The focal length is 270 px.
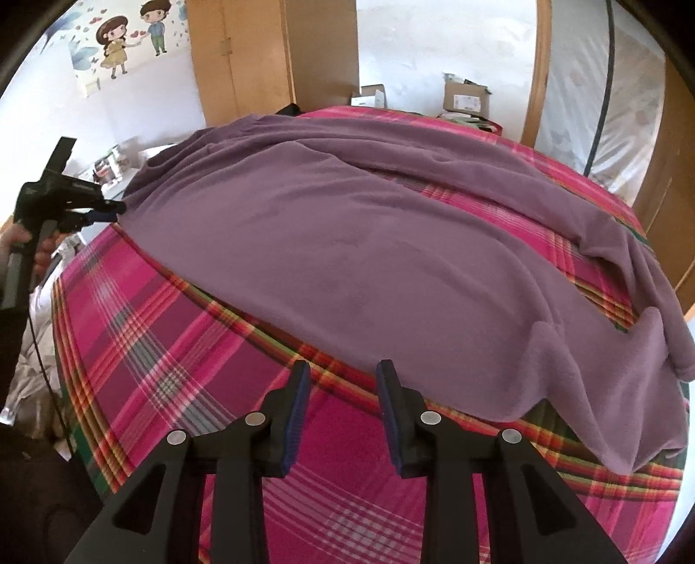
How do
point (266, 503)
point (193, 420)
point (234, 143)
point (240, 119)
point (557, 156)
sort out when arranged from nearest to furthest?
point (266, 503), point (193, 420), point (234, 143), point (240, 119), point (557, 156)

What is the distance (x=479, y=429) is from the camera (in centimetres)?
10.9

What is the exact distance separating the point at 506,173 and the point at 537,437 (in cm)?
23.2

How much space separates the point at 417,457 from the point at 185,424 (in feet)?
0.40

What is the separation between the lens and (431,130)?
1.038 ft

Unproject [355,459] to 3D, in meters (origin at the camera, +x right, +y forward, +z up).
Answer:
(0.004, 0.107, -0.073)

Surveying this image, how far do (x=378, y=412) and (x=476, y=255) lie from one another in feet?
0.43

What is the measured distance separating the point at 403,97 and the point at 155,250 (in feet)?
4.85

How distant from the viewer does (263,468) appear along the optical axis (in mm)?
63

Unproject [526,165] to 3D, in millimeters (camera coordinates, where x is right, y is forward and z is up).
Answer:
(220, 244, 163)

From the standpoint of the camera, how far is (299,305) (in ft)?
0.52

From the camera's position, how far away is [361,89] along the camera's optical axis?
1199 millimetres

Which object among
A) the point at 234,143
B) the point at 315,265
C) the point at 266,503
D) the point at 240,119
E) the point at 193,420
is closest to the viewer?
the point at 266,503

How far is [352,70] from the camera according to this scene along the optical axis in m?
1.09

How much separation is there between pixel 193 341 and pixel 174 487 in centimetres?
12.0

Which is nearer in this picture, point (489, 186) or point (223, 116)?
point (489, 186)

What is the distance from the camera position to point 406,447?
0.07 metres

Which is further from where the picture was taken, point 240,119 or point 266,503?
point 240,119

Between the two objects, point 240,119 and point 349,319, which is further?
point 240,119

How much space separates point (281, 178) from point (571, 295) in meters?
0.29

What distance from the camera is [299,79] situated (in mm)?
873

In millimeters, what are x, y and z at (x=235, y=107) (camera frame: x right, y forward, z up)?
(-602, 1086, 1030)

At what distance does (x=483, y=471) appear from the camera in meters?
0.06
